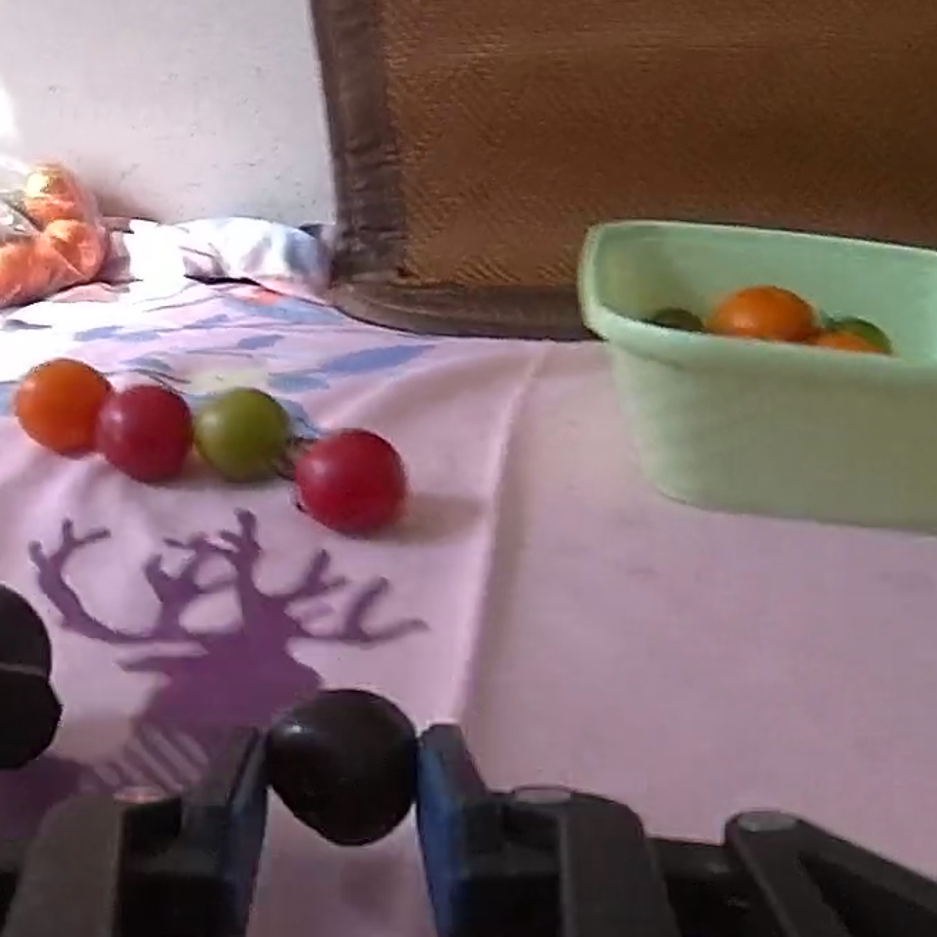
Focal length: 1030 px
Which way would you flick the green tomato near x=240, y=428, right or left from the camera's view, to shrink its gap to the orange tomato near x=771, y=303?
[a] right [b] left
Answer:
[a] right
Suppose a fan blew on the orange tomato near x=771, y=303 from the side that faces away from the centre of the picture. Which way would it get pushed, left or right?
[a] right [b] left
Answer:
[b] left
